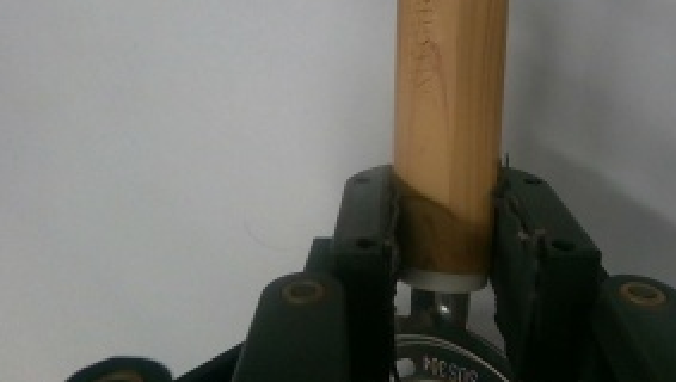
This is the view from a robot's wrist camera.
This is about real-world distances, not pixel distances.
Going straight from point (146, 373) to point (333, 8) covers 12.5 centimetres.
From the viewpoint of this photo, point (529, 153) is 13.2 centimetres away.
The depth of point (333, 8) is 15.9 centimetres.
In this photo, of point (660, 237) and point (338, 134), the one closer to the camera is point (660, 237).
